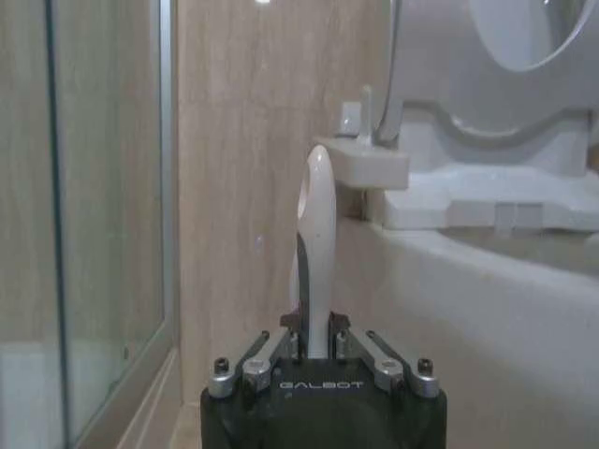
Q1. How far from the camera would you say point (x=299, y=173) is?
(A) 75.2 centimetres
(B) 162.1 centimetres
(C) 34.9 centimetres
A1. (A) 75.2 centimetres

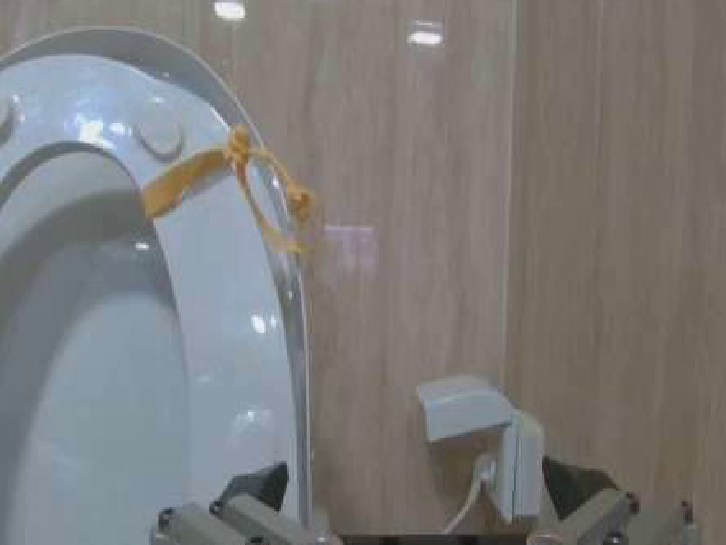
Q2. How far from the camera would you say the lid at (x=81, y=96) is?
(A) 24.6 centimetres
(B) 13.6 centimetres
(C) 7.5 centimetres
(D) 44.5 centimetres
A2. (D) 44.5 centimetres

